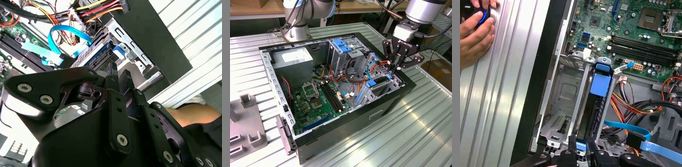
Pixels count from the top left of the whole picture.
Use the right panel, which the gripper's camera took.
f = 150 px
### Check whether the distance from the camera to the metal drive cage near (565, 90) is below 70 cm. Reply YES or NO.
YES.

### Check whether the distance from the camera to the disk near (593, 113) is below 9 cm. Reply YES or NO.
NO.

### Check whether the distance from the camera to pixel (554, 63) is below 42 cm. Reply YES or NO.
YES.

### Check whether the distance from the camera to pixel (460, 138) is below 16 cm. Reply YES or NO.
NO.

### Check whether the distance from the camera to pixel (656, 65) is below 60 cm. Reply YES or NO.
YES.

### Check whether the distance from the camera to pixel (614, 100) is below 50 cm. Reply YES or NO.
YES.

